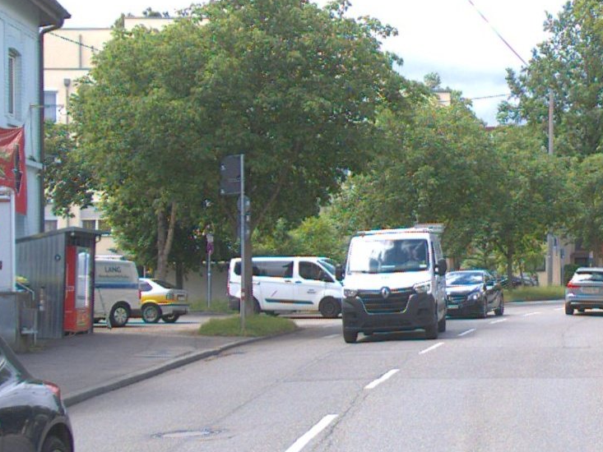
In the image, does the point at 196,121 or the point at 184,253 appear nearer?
the point at 196,121

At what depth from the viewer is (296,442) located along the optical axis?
11.7 metres

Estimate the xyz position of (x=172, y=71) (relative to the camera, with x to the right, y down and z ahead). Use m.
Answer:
(-3.35, -3.90, 36.13)

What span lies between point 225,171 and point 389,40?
5299 mm

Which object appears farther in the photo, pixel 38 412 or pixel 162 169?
pixel 162 169

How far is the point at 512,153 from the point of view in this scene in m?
67.8

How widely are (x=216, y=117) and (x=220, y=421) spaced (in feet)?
71.2

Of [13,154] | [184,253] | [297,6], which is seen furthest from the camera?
[184,253]

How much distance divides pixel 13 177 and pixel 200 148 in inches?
305

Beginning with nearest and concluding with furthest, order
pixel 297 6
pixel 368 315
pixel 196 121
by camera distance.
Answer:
pixel 368 315
pixel 196 121
pixel 297 6

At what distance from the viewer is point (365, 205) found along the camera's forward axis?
5524cm

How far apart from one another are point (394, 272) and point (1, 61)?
967cm

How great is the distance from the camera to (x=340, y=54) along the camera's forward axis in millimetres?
36965

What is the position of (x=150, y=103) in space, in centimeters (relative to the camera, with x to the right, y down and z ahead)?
(-348, -272, 3206)

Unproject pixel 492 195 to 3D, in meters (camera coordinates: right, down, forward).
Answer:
(8.49, -1.33, 58.78)

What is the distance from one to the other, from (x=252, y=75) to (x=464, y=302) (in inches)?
359

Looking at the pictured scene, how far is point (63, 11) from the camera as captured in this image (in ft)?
108

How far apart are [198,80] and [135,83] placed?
12.8 ft

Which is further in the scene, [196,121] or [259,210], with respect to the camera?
[259,210]

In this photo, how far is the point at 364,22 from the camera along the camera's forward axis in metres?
35.0

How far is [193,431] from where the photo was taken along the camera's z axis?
43.2 feet

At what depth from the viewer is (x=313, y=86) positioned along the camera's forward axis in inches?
1385

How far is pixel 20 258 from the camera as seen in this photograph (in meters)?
30.2
